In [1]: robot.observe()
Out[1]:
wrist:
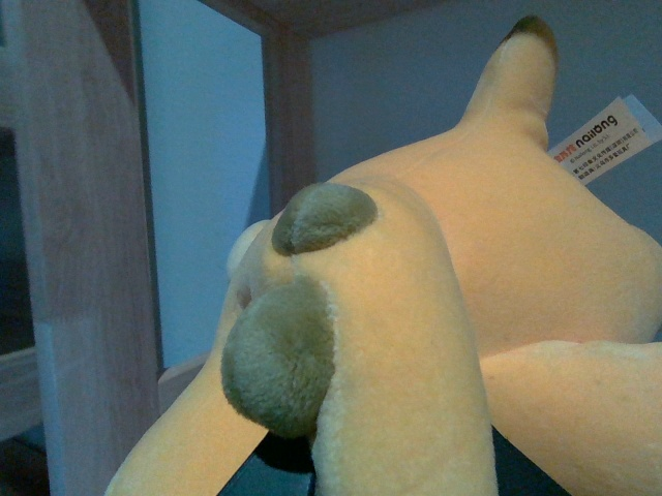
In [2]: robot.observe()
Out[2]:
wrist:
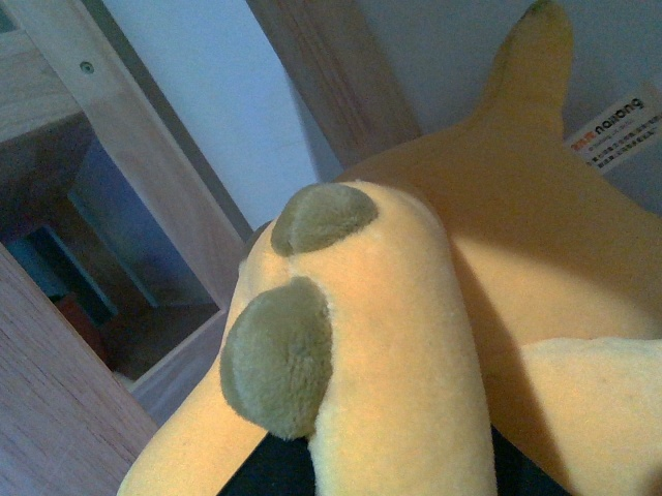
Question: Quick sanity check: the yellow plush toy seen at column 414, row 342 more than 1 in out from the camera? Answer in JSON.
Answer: {"answer": true}

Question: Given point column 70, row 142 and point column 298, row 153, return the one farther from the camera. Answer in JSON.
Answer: {"answer": "point column 70, row 142"}

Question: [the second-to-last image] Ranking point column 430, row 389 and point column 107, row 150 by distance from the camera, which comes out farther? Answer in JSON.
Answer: {"answer": "point column 107, row 150"}

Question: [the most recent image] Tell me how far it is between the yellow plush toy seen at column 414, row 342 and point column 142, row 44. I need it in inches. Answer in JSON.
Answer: {"answer_in": 18.6}

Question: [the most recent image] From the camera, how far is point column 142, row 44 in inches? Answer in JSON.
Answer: {"answer_in": 16.5}

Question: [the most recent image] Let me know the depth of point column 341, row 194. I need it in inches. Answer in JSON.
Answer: {"answer_in": 2.8}

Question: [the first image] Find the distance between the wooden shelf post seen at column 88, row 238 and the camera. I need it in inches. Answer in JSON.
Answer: {"answer_in": 9.6}

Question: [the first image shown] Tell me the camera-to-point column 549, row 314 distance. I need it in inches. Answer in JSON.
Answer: {"answer_in": 4.5}

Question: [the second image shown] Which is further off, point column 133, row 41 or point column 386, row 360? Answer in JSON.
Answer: {"answer": "point column 133, row 41"}

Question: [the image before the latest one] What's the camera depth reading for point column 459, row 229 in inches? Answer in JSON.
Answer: {"answer_in": 4.5}

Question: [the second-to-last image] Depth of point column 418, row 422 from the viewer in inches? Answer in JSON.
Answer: {"answer_in": 2.4}

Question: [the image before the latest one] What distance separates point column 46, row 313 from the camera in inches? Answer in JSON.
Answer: {"answer_in": 8.9}

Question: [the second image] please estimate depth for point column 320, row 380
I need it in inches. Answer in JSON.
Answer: {"answer_in": 2.4}

